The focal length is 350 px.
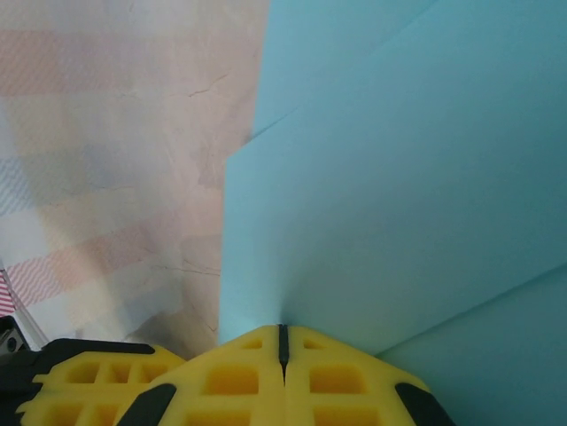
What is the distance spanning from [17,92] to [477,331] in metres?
0.24

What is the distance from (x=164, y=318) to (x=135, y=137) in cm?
7.9

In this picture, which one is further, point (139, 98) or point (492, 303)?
point (139, 98)

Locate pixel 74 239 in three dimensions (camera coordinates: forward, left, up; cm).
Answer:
(20.8, 12.3, -1.5)

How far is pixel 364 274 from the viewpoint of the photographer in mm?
72

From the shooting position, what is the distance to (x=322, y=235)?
0.249ft

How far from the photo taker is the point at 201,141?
0.10 meters

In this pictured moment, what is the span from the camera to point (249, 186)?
87mm

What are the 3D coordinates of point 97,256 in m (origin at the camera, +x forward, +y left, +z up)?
(0.189, 0.099, -0.023)

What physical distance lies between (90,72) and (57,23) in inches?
1.10

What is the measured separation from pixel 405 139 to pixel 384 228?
17 millimetres

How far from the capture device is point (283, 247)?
0.281 feet

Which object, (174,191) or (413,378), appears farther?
(174,191)

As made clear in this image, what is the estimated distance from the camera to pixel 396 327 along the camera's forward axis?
70mm

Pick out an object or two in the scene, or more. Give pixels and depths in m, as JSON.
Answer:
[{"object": "dart", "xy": [399, 177], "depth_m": 0.060}]

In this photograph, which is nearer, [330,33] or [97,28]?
[330,33]

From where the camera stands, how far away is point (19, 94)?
195 millimetres

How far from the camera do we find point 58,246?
9.59 inches
